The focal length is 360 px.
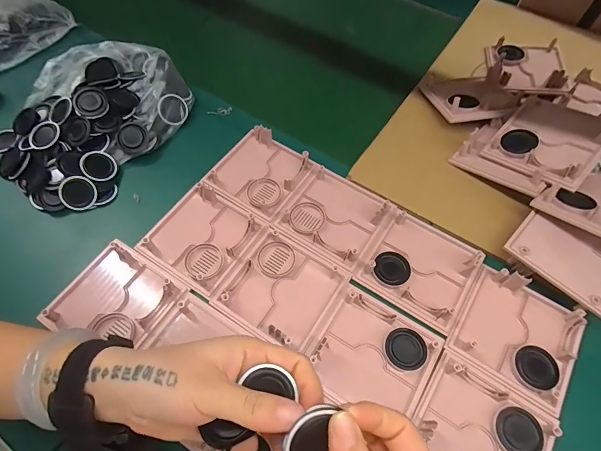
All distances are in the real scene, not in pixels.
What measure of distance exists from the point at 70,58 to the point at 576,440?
0.739 metres

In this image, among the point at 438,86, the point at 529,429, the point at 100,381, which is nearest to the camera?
the point at 100,381

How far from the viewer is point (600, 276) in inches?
14.57

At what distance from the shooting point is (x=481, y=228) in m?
0.421

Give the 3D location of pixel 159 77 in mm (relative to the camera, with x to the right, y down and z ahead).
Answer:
(-196, -205, 498)

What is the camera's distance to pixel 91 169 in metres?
0.431

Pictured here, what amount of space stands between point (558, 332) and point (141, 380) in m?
0.383

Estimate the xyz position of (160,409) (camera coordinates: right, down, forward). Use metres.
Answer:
(-0.080, 0.105, 0.199)

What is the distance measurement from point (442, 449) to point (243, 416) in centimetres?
20.6

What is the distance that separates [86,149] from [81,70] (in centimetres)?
14.3

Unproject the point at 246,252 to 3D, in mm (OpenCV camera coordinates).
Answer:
(-60, 30, 394)

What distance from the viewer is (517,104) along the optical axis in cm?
49.0

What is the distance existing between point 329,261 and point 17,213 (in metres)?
0.377

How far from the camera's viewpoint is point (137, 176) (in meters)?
0.456

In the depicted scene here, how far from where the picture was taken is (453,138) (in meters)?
0.487

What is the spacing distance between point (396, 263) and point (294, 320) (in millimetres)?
125

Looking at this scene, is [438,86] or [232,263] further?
[438,86]

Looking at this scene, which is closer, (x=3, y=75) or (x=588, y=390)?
(x=588, y=390)

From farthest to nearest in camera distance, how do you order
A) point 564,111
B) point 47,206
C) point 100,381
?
point 564,111 > point 47,206 > point 100,381

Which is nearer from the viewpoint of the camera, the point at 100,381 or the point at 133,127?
the point at 100,381

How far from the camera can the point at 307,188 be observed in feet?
1.449

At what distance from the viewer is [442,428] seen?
12.42 inches

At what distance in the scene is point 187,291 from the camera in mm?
367
